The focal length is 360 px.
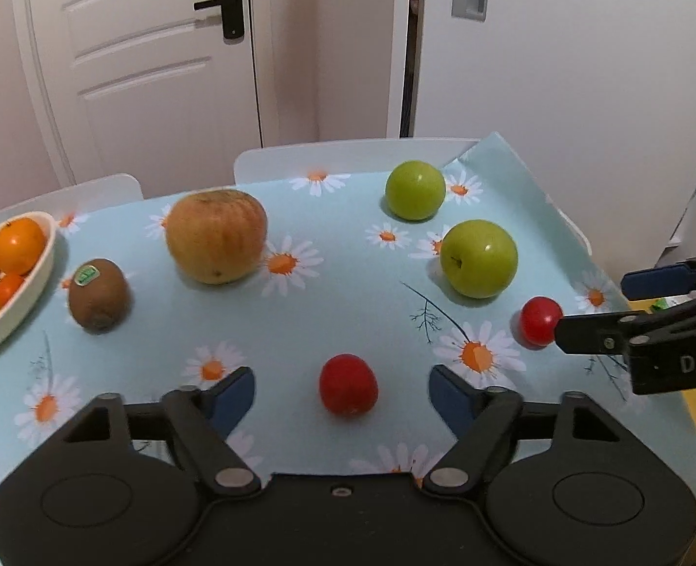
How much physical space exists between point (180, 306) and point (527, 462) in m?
0.243

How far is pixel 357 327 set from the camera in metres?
0.235

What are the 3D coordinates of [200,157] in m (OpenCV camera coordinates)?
(-0.530, -0.455, 1.180)

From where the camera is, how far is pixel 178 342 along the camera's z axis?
0.727ft

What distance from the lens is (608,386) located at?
7.74 inches

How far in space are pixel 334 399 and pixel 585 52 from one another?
0.565 metres

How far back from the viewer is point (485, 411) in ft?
0.283

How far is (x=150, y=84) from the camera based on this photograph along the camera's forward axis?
0.946 meters

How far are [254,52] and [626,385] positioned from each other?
1.221 metres

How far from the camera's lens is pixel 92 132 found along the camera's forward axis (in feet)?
3.240

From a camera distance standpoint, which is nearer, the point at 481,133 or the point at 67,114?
the point at 481,133

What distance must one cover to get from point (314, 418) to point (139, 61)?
1244mm

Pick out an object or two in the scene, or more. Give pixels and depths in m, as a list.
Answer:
- daisy tablecloth (347, 313): 0.244 m
- big apple (216, 236): 0.220 m
- kiwi (98, 295): 0.207 m

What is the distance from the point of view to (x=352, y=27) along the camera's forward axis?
1.637ft

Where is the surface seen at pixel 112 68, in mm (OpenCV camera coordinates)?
(-776, -717, 862)

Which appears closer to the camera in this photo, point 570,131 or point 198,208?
point 198,208

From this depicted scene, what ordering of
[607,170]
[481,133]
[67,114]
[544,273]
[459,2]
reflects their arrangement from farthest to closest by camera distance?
1. [67,114]
2. [607,170]
3. [481,133]
4. [459,2]
5. [544,273]

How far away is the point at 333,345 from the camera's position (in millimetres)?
224
